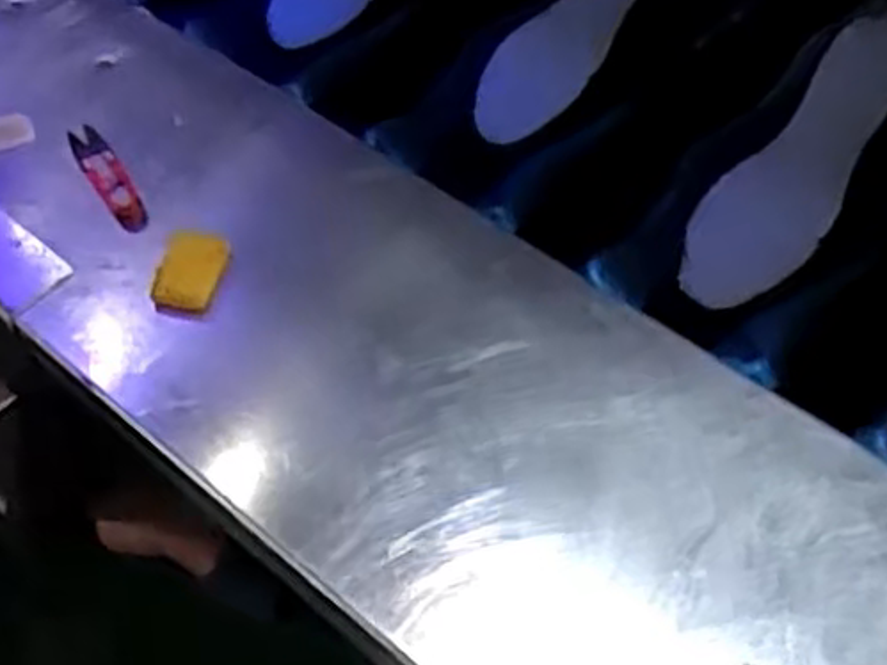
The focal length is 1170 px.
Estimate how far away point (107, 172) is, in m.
0.742
